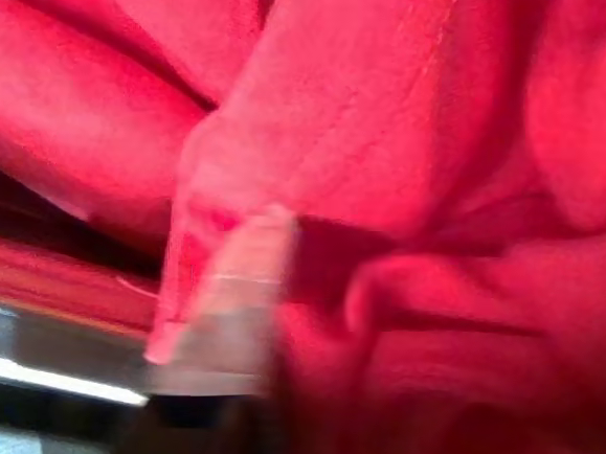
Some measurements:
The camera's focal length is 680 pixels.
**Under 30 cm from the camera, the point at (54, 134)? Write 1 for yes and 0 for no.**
1

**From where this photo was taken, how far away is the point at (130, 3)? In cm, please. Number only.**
14.6

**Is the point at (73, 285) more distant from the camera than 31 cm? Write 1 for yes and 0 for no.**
0

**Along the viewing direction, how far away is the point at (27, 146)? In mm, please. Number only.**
151

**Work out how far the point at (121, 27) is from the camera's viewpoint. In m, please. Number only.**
0.153

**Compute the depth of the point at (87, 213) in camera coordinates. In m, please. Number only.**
0.159

